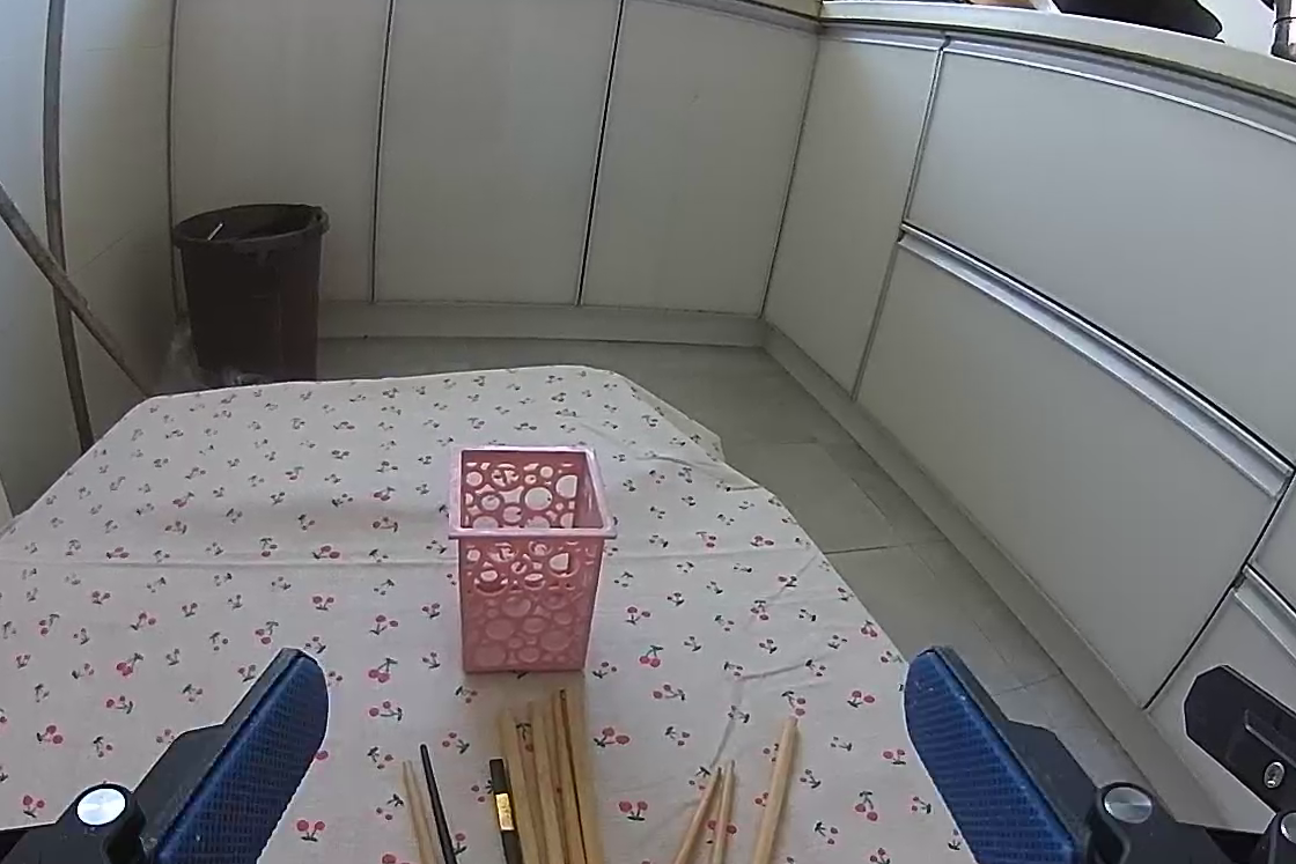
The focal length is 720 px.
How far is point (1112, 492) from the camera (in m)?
0.677
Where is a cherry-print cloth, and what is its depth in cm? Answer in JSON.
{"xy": [230, 525], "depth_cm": 43.1}
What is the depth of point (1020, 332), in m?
0.810
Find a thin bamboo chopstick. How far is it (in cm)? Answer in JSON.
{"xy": [411, 792], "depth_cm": 29.6}
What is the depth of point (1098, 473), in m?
0.697
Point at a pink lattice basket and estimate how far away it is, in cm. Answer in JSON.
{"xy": [552, 541], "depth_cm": 32.8}
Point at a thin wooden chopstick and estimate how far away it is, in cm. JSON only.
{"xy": [790, 735], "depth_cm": 35.5}
